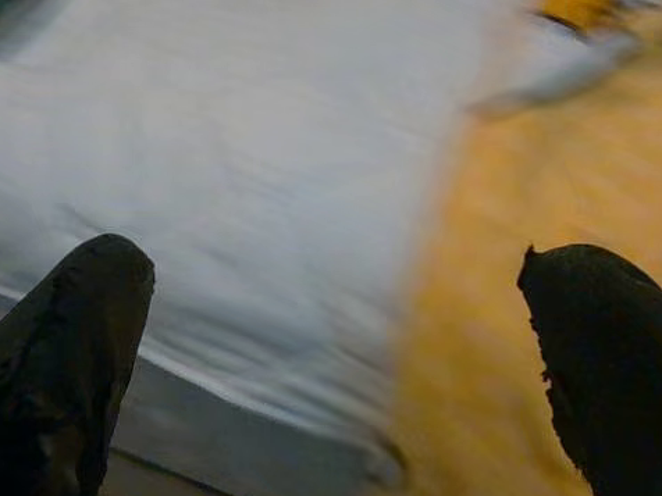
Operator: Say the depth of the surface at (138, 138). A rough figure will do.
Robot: 14 in
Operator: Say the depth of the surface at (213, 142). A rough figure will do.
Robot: 14 in
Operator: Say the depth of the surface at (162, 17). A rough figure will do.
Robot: 18 in
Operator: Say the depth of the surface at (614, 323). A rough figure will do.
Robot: 3 in
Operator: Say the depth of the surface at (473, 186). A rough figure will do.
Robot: 13 in
